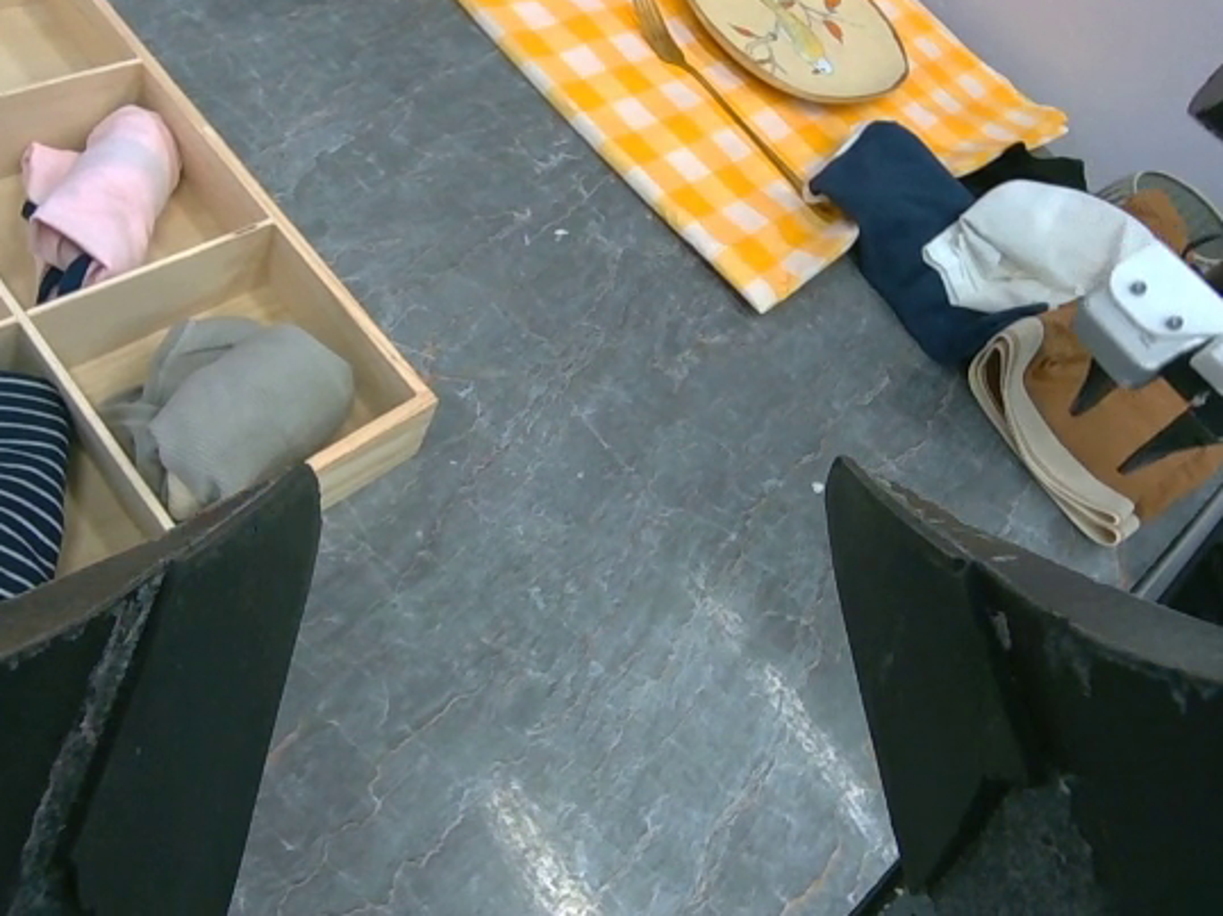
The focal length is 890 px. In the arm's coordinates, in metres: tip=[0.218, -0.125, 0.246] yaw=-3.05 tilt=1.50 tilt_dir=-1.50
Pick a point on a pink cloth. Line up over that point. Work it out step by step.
Pink cloth: at (101, 198)
Spot straight below the gripper: (382, 773)
Offset right in the picture ≈ -0.151 m
Offset up in the picture ≈ 0.206 m
Picture right, in the arm's axes = (cos(yaw), sin(yaw)) = (cos(-3.05), sin(-3.05)) = (-0.996, -0.091)
Picture up, in the arm's axes = (-sin(yaw), cos(yaw)) = (0.091, -0.996)
Move = offset right × picture right + offset up × picture up = -0.151 × (-0.996, -0.091) + 0.206 × (0.091, -0.996) = (0.169, -0.191) m
New position = tip + move = (0.218, -0.125) + (0.169, -0.191) = (0.387, -0.316) m
Distance to move = √(0.169² + (-0.191)²) = 0.255 m
Lined up to begin with (within 0.02 m)? 0.255 ≥ 0.02, so no
